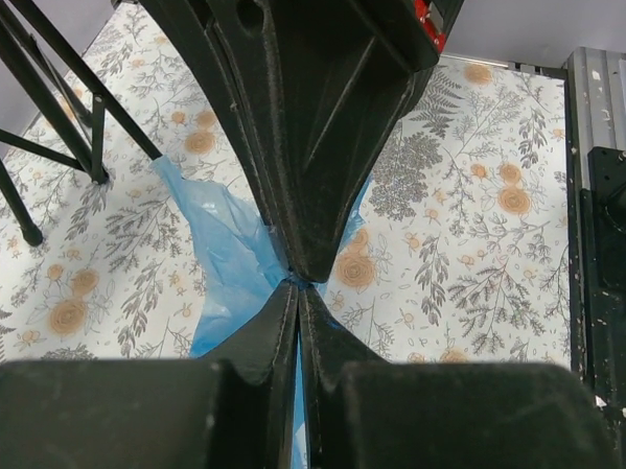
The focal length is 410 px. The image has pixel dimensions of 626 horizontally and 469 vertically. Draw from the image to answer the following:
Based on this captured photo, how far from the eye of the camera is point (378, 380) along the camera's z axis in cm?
3.3

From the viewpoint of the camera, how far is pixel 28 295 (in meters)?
0.44

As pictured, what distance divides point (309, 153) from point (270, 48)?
3.3cm

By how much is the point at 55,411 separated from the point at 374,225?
466 mm

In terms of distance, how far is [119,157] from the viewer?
0.53m

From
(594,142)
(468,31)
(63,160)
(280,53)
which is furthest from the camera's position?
(468,31)

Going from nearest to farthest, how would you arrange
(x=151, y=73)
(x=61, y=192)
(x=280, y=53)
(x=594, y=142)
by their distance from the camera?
(x=280, y=53)
(x=61, y=192)
(x=594, y=142)
(x=151, y=73)

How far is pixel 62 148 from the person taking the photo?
52.9 cm

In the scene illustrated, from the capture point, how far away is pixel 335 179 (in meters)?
0.14

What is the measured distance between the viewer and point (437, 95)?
58.5 cm

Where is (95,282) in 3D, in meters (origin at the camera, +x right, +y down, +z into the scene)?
(-0.242, 0.053, 0.446)

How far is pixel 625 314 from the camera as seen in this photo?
445 millimetres

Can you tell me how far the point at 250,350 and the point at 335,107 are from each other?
8.2cm

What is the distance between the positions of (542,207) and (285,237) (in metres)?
0.47

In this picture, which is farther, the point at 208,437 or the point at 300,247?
the point at 300,247

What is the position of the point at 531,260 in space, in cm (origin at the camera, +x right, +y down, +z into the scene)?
(24.9, 3.0, 47.0)

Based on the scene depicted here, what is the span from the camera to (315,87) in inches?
5.05

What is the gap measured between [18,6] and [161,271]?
0.27 meters

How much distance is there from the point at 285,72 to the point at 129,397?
10.5cm

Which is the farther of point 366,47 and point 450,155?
point 450,155

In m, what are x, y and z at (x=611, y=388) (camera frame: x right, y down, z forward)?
(0.299, 0.154, 0.410)

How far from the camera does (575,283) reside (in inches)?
18.09

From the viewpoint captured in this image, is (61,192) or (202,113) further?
(202,113)
